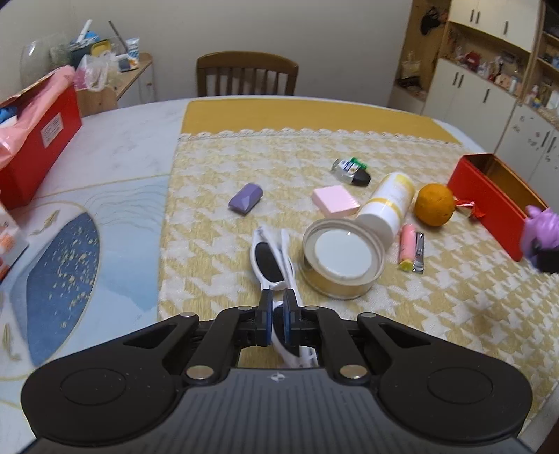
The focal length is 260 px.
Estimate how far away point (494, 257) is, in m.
0.27
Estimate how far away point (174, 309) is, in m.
0.19
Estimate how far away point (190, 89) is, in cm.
103.5
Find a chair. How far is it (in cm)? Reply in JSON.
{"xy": [246, 73], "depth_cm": 100.6}
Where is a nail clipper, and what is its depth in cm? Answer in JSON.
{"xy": [419, 253], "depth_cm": 25.3}
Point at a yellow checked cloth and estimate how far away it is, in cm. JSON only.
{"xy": [244, 168], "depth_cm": 33.4}
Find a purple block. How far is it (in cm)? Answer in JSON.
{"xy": [245, 198], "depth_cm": 27.2}
